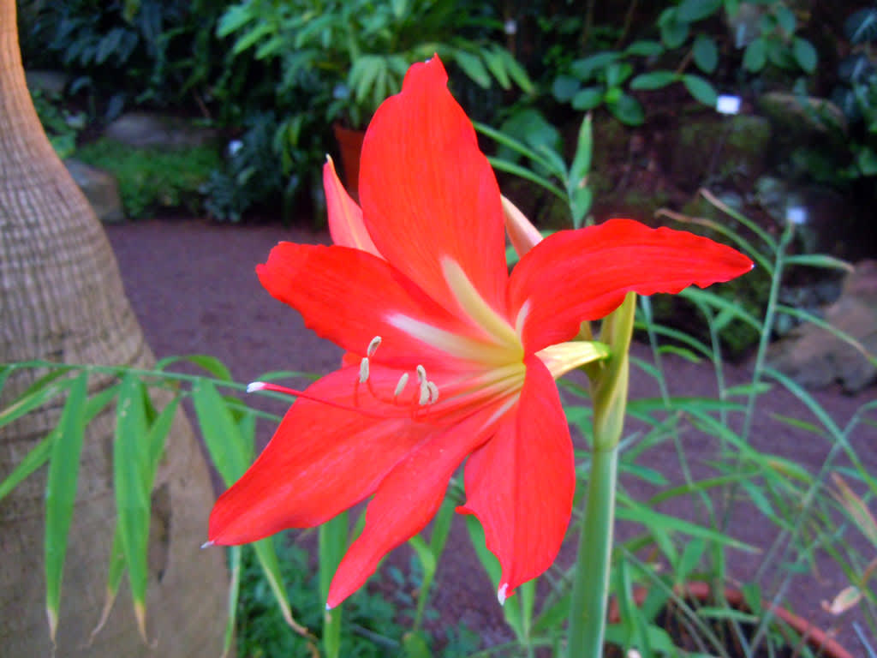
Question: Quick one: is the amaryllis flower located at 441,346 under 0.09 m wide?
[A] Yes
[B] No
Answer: B

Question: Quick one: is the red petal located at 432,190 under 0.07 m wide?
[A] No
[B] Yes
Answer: B

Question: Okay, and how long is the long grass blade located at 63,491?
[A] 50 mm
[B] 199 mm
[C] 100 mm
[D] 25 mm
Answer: C

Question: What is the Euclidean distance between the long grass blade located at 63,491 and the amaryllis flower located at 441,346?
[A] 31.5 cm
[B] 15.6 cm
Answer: B

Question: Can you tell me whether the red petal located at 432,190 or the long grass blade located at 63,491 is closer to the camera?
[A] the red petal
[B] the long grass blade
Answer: A

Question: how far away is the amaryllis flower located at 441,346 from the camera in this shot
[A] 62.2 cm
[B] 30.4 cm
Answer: B

